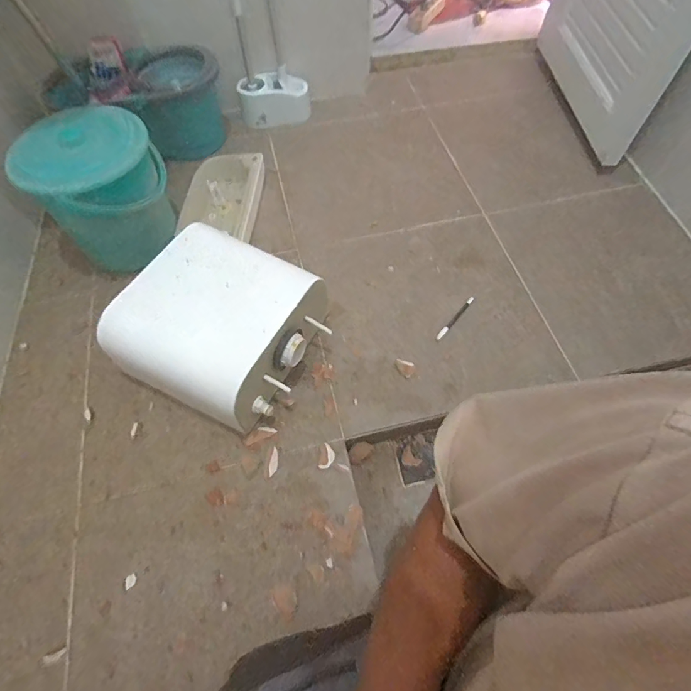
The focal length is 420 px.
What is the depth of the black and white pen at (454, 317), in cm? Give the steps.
Opposite edges: (472, 297), (436, 341)
Actual span across the line of sight ≈ 12.8 cm
Span in pixels = √((472 − 436)² + (341 − 297)²) = 57 px
Distance = focal length × actual span ÷ span in pixels = 420 × 12.8 ÷ 57 = 94.3 cm
